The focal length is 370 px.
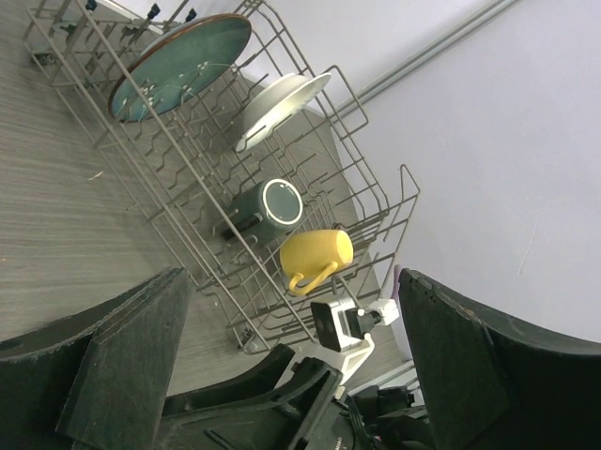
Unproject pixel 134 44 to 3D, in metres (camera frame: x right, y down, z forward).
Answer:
(-0.266, -0.292, 0.582)

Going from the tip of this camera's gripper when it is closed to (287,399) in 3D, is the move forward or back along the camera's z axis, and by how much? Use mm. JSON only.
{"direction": "forward", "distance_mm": 88}

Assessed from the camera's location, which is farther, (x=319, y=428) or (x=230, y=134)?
(x=230, y=134)

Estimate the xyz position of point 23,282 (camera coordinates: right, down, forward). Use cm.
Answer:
(-28.5, 5.7, 37.5)

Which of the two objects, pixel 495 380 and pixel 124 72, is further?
pixel 124 72

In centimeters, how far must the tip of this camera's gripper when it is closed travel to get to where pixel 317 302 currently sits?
17.0

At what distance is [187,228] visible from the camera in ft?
1.821

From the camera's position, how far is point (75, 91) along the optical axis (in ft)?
1.639

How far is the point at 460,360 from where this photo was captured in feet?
0.304

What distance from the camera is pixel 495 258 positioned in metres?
0.820

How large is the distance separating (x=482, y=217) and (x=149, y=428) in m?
0.873

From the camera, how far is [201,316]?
51.7 centimetres

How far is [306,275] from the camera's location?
1.952 feet

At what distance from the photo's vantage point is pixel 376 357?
2.655 ft

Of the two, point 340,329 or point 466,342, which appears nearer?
point 466,342

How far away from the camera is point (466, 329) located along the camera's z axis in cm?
8.9

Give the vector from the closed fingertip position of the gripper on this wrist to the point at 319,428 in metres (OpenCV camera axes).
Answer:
(0.015, 0.114, 0.091)

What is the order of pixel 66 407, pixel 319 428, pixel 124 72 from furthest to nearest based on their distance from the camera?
1. pixel 124 72
2. pixel 319 428
3. pixel 66 407

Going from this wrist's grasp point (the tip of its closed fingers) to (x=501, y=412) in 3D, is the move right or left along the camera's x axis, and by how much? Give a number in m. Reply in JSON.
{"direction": "right", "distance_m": 0.044}

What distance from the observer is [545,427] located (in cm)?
6.5

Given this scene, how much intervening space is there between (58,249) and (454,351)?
44.4cm

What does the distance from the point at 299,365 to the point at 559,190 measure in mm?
744

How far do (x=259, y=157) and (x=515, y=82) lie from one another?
0.607m

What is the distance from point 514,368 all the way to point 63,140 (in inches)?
21.20

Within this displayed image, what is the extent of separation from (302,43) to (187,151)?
0.425 meters

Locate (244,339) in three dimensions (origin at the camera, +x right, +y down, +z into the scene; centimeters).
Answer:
(-8.4, 16.8, 54.8)

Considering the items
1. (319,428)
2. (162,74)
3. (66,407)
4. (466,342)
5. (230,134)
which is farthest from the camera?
(230,134)
